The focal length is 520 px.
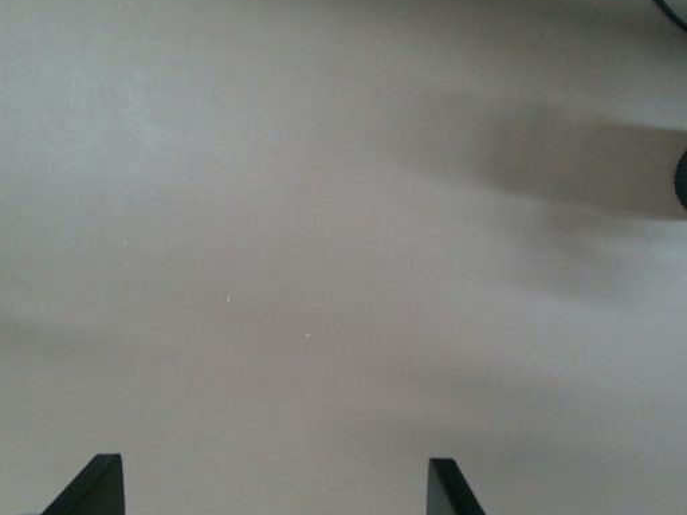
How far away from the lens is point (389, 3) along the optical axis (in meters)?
0.565

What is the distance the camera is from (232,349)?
1.906 feet

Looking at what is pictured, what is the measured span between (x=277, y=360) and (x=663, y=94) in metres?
0.511

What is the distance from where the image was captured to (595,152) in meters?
0.584

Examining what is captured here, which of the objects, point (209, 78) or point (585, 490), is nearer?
point (209, 78)

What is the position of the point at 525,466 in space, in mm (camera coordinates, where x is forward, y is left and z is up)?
(604, -212, -244)

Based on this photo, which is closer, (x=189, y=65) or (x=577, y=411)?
(x=189, y=65)

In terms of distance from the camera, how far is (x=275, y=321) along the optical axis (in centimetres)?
58.1

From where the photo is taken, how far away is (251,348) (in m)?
0.582

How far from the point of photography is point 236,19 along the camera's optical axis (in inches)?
22.00

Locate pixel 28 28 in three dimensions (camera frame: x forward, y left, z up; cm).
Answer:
(54.9, 34.0, 24.7)

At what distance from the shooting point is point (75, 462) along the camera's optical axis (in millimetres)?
582

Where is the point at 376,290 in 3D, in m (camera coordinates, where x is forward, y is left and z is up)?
(0.584, -0.036, -0.037)

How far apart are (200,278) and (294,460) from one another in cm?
23.8

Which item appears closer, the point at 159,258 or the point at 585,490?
the point at 159,258

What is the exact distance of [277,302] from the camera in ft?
1.902

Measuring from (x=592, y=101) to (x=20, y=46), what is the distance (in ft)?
2.037

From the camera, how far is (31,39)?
55.0cm

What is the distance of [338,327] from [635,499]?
16.00 inches

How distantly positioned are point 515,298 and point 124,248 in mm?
442

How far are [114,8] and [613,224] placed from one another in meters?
0.592
